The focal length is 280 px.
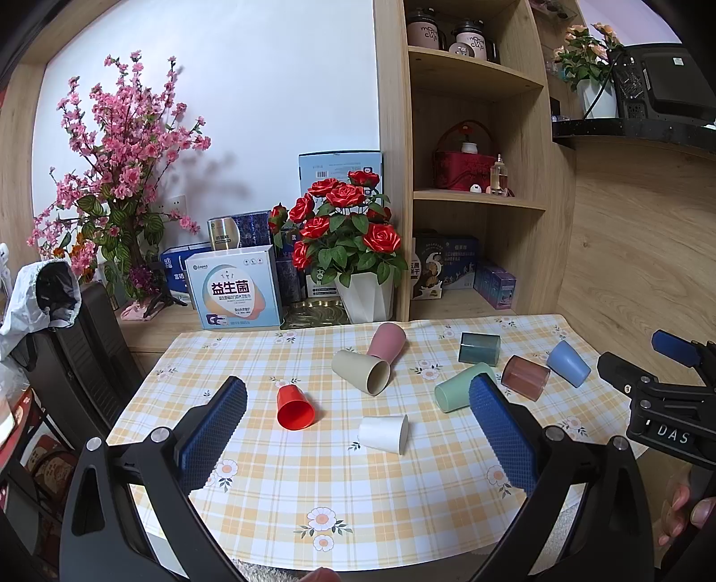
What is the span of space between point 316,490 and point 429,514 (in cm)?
16.3

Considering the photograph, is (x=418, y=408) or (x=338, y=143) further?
(x=338, y=143)

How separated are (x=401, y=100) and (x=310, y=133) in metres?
0.425

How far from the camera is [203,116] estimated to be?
75.4 centimetres

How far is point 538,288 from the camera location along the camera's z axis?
713 mm

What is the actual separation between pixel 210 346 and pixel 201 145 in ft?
1.954

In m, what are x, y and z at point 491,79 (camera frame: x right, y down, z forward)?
(0.380, -0.613, 0.517)

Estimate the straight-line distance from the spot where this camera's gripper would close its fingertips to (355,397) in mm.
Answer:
404

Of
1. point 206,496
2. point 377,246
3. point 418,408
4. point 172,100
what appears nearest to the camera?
point 206,496

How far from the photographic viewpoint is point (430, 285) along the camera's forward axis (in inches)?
36.03

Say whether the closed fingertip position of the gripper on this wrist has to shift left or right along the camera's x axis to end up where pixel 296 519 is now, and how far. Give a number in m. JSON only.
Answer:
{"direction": "left", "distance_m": 0.080}

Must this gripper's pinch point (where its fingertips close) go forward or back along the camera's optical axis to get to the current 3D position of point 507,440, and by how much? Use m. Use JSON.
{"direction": "back", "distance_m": 0.055}

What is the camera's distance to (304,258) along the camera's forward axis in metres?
0.631

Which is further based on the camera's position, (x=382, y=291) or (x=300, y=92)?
(x=300, y=92)

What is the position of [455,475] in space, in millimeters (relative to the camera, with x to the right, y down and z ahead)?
(149, 265, 329)

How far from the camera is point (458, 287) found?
3.286 feet

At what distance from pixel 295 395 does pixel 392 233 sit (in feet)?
1.234

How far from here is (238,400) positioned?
101 millimetres

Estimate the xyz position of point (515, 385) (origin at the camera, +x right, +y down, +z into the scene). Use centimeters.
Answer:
(31.7, 17.4, 46.3)

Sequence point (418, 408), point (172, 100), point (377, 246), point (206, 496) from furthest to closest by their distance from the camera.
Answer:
point (172, 100) → point (377, 246) → point (418, 408) → point (206, 496)

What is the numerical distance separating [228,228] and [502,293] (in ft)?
2.992

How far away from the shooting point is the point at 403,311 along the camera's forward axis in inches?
28.08

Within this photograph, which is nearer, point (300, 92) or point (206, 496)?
point (206, 496)

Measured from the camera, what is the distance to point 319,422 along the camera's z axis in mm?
447

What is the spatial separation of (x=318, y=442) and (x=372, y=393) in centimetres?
14.6

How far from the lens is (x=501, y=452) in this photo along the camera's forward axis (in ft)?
0.253

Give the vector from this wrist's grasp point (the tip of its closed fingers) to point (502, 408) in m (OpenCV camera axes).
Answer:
(0.053, 0.005, -0.047)
